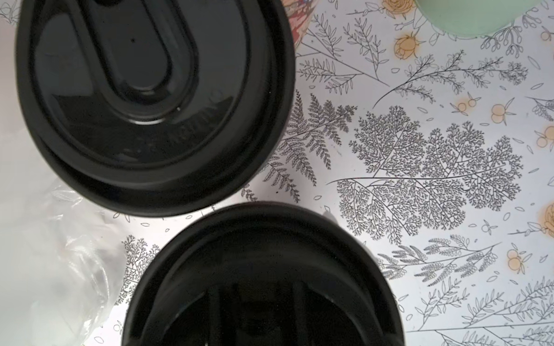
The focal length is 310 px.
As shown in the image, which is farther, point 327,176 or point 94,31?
point 327,176

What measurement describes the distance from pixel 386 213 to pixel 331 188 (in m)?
0.050

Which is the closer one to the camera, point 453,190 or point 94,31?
point 94,31

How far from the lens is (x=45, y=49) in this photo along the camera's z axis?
0.087 metres

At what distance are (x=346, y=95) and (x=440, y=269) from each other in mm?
159

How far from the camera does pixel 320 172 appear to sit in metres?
0.272

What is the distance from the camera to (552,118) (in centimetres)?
28.1

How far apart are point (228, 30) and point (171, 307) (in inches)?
2.88

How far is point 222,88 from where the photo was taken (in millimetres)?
88

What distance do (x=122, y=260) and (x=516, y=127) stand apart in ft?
1.153

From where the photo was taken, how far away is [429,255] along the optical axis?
27.5 cm

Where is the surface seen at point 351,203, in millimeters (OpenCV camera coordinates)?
(63, 24, 273)

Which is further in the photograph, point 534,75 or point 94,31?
point 534,75

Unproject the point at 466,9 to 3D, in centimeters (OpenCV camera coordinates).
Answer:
(14.2, -11.5, 24.8)

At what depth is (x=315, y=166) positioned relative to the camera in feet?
0.892

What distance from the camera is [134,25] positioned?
85 millimetres

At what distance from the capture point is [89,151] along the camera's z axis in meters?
0.087

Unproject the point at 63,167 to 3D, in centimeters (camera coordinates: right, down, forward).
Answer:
(-6.5, -0.1, 9.1)

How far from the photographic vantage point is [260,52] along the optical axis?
0.295ft
